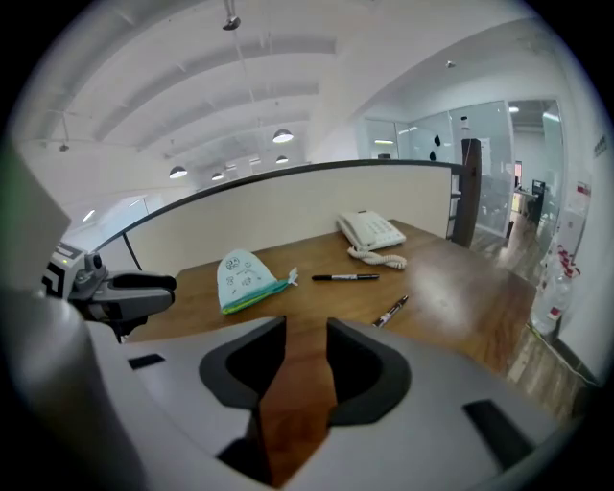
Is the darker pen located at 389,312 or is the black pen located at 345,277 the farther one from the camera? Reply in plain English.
When the darker pen located at 389,312 and the black pen located at 345,277 are compared by camera distance, the farther is the black pen.
